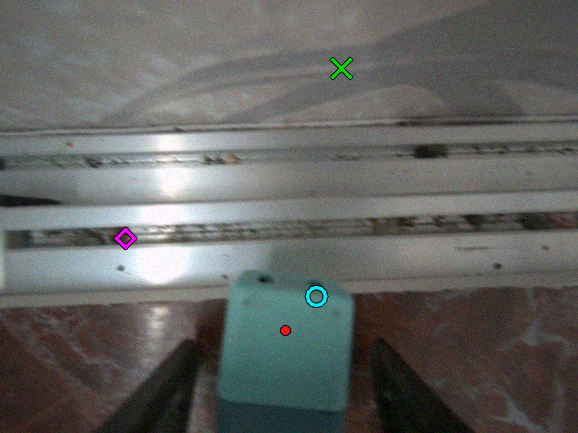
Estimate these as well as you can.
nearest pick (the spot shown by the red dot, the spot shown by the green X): The spot shown by the red dot
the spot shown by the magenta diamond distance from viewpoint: 119 mm
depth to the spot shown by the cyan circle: 77 mm
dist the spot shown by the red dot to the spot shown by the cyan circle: 14 mm
